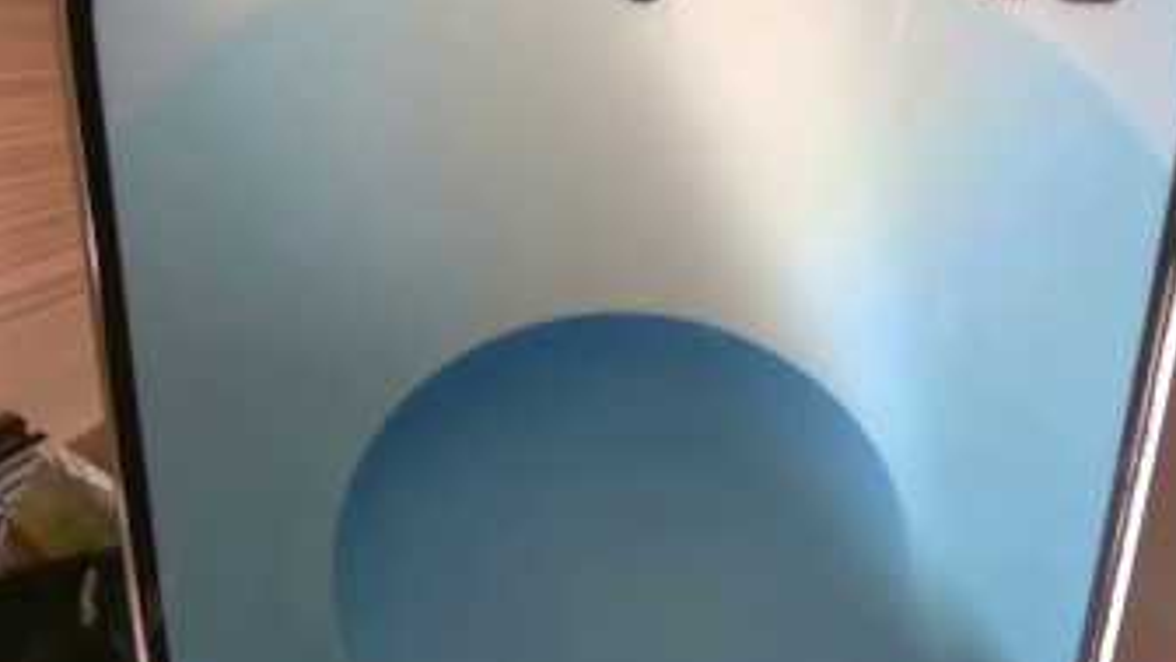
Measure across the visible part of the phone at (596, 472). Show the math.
Physical size ≈ 7.1 cm
Edge pixels: (124, 472), (1142, 472)
Size in the image = 1142 - 124 = 1018 px
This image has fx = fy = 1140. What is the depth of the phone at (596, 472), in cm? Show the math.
Distance = focal length · physical size / size in the image = 1140 · 7.1 / 1018 = 8.0 cm
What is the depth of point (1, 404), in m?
0.581
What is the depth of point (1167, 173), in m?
0.071
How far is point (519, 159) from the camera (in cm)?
7.2
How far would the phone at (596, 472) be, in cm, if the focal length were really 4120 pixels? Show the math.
Distance = focal length · physical size / size in the image = 4120 · 7.1 / 1018 = 28.7 cm
